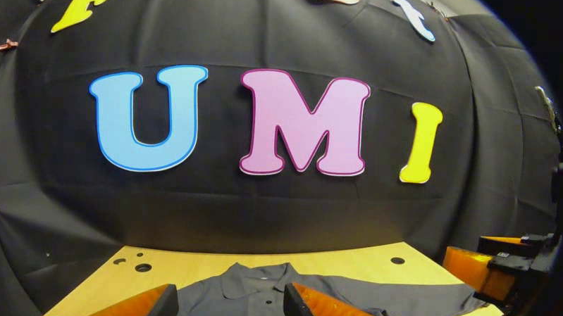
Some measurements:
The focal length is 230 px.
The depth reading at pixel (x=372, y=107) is 61.6 centimeters.
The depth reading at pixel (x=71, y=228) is 49.2 centimeters.
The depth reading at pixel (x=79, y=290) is 30.6 centimeters.
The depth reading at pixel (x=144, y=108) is 50.4 centimeters.
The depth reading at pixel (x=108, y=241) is 58.1 centimeters.
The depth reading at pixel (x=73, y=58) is 42.0 centimeters.
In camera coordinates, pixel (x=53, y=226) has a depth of 43.6 centimeters.
